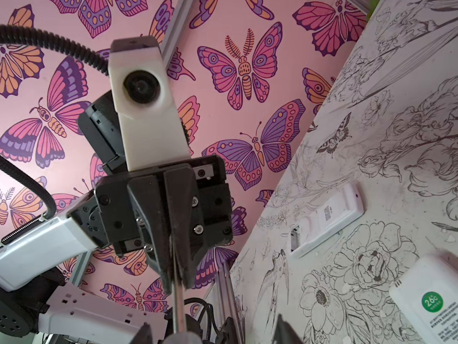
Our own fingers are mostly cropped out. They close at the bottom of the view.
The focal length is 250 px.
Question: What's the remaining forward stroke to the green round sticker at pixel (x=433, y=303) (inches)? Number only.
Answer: 3.1

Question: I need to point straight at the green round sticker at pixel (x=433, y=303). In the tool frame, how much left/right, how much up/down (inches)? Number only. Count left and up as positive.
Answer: [-7.2, -3.0]

